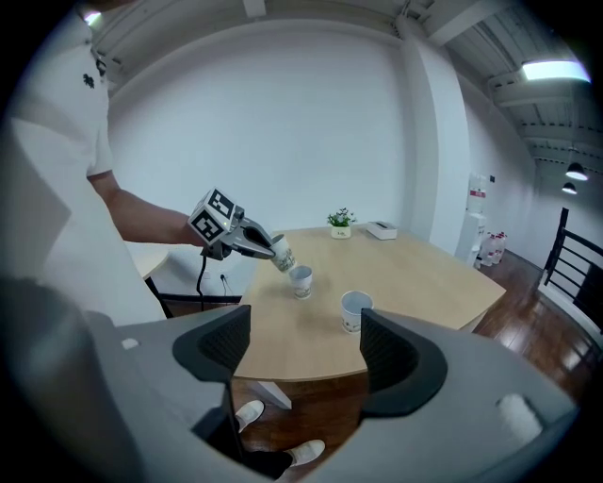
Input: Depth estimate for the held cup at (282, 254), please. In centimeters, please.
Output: It's roughly 35.8 cm from the lens.
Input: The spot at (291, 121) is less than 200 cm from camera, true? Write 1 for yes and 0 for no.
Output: 1
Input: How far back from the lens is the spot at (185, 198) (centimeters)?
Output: That's 97.6 cm.
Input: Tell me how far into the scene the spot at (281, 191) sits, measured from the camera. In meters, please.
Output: Roughly 1.014 m.
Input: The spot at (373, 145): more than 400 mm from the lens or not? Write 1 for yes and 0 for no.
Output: 1
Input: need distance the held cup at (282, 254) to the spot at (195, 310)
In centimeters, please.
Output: 161.3 cm
